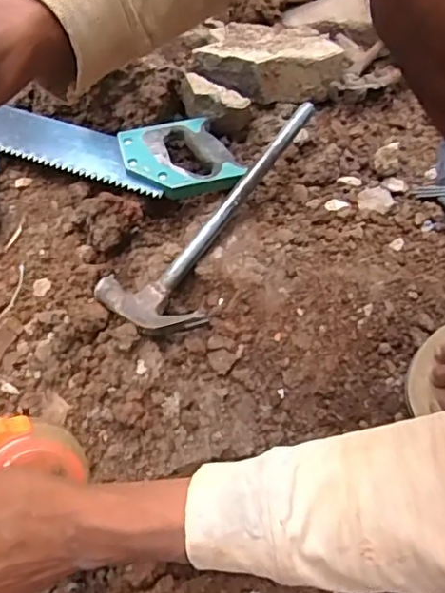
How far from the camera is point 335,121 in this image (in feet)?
2.47

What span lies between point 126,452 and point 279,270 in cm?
23.8

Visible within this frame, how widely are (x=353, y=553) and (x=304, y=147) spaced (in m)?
0.53

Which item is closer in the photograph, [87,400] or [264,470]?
[264,470]

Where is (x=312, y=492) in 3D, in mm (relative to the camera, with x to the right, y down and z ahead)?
(48, 104, 327)

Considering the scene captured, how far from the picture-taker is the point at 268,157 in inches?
26.10

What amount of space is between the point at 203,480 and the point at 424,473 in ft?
0.40

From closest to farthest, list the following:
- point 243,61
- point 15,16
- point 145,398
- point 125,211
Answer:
point 15,16, point 145,398, point 125,211, point 243,61

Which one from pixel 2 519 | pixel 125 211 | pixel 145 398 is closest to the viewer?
pixel 2 519

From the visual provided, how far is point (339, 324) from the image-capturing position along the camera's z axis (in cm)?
60.7

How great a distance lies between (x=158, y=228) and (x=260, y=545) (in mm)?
436

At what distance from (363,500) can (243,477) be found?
6.6 centimetres

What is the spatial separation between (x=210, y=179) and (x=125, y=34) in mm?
332

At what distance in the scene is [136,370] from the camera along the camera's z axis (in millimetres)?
585

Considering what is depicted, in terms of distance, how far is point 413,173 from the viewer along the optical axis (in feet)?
2.35

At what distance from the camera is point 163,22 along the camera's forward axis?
0.36 metres

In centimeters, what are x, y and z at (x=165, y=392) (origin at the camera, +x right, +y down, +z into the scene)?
(-5.5, 9.2, 57.8)

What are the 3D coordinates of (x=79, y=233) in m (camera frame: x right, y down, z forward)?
(-0.166, -0.073, 0.670)

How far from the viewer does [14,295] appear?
2.105 ft

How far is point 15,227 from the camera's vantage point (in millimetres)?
675

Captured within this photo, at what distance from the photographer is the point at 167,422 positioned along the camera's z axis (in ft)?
1.85

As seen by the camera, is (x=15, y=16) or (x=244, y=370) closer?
(x=15, y=16)
